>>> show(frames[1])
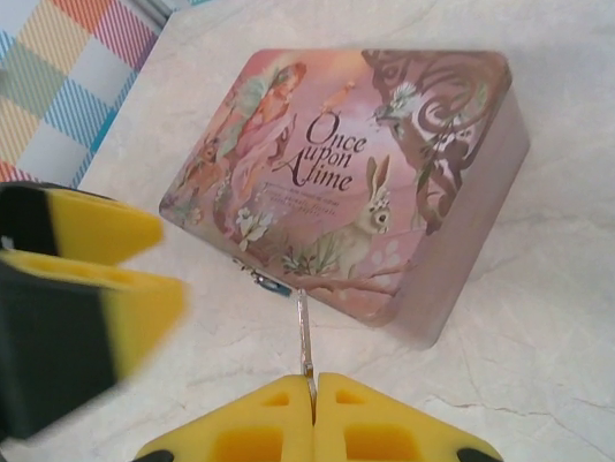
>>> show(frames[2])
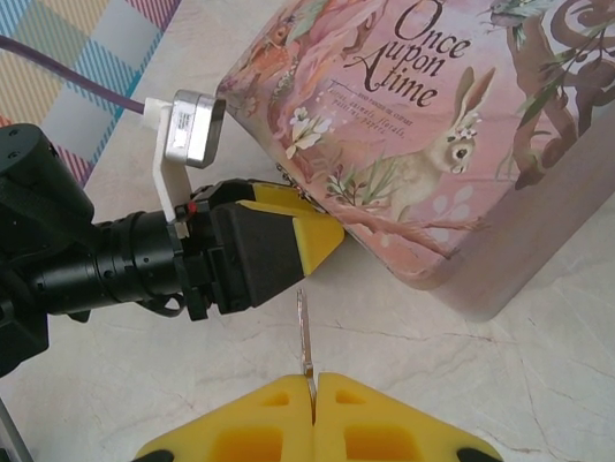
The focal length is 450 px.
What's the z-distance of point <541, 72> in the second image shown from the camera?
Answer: 0.187 m.
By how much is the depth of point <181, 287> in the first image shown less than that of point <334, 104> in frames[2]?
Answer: 0.088 m.
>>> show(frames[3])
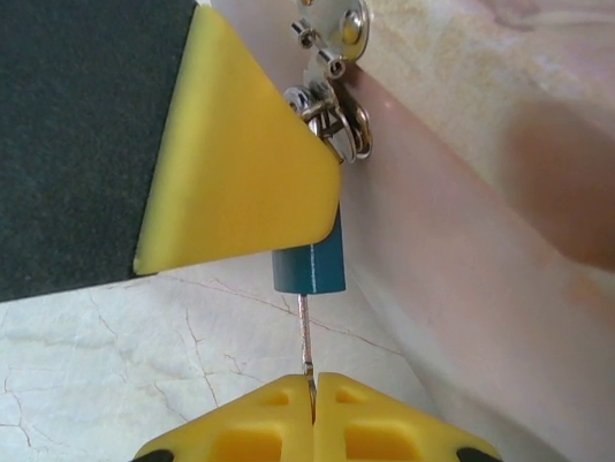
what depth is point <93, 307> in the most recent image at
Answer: 0.204 m.
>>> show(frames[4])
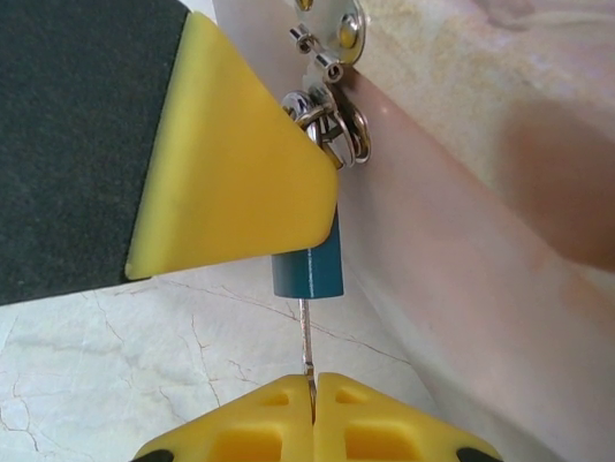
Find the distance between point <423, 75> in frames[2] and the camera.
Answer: 0.226 m.
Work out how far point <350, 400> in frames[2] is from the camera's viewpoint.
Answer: 0.081 m.
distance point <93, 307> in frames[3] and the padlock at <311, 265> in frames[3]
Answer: 0.156 m.
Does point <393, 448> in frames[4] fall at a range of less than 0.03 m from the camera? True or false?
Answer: False.
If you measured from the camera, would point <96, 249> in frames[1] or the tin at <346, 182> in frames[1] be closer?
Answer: Point <96, 249> in frames[1].
